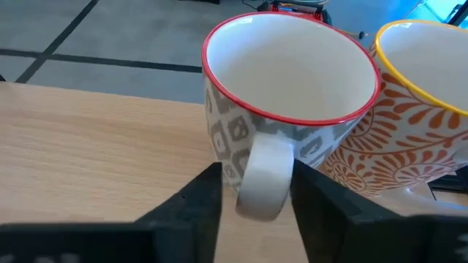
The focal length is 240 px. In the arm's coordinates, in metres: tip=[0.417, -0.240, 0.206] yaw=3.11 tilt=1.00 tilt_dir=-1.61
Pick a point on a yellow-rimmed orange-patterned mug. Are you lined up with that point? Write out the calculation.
Yellow-rimmed orange-patterned mug: at (409, 116)
Spot straight below the gripper: (256, 172)
Error right in the image ~ 0.071 m
Error up in the image ~ 0.021 m
Image right, in the arm's axes = (cos(yaw), sin(yaw)) = (cos(3.11), sin(3.11)) = (-1.000, 0.032)
Image up, in the arm's axes = (-sin(yaw), cos(yaw)) = (-0.032, -1.000)
Move = error right * image right + error up * image up = 0.071 * (-1.000, 0.032) + 0.021 * (-0.032, -1.000) = (-0.072, -0.019) m
New position = tip + move = (0.417, -0.240) + (-0.072, -0.019) = (0.345, -0.259) m
Distance to move = sqrt((-0.072)**2 + (-0.019)**2) = 0.074 m
Lined up (within 0.02 m)? 0.074 >= 0.02, so no
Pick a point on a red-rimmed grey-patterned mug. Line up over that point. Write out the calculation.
Red-rimmed grey-patterned mug: at (288, 109)
Spot straight below the gripper: (256, 172)
Error right in the image ~ 0.023 m
Error up in the image ~ 0.047 m
Image right, in the arm's axes = (cos(yaw), sin(yaw)) = (cos(3.11), sin(3.11)) = (-1.000, 0.032)
Image up, in the arm's axes = (-sin(yaw), cos(yaw)) = (-0.032, -1.000)
Move = error right * image right + error up * image up = 0.023 * (-1.000, 0.032) + 0.047 * (-0.032, -1.000) = (-0.025, -0.046) m
New position = tip + move = (0.417, -0.240) + (-0.025, -0.046) = (0.392, -0.286) m
Distance to move = sqrt((-0.025)**2 + (-0.046)**2) = 0.052 m
Already lined up (within 0.02 m)? 0.052 >= 0.02, so no
